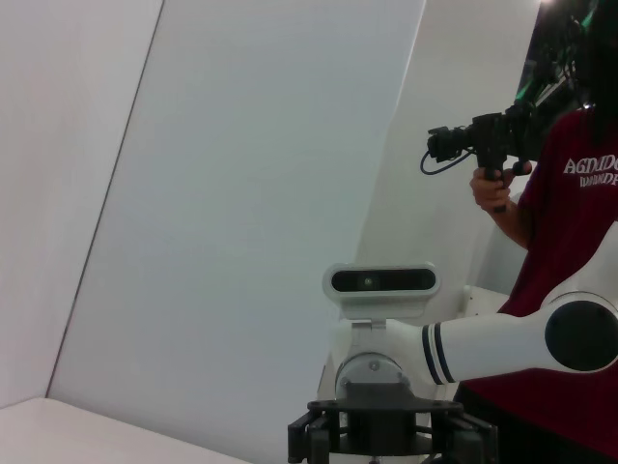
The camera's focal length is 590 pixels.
Question: Do you think point x=492, y=43 or point x=66, y=48 is closer to the camera?
Answer: point x=66, y=48

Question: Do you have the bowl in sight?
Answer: no

Question: What's the straight distance from point x=39, y=136 over to point x=97, y=179 (cm)? Number only.
Answer: 16.3

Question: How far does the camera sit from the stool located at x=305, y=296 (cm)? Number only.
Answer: can't see any stool

Question: Could you tell me how far apart point x=206, y=293 and the red shirt located at x=570, y=222 really are (cm)? Number only.
Answer: 67.2

